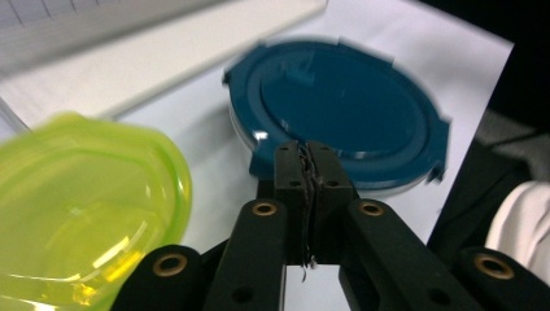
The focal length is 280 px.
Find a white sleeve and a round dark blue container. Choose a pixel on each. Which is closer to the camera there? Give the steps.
White sleeve: at (519, 227), depth ≈ 26.5 cm
Round dark blue container: at (344, 119), depth ≈ 18.0 cm
Comparison: 18.0 < 26.5
Answer: round dark blue container
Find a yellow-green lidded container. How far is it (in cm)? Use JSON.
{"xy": [78, 207], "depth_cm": 13.2}
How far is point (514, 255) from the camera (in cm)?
24.5
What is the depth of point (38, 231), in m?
0.122
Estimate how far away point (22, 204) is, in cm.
12.7
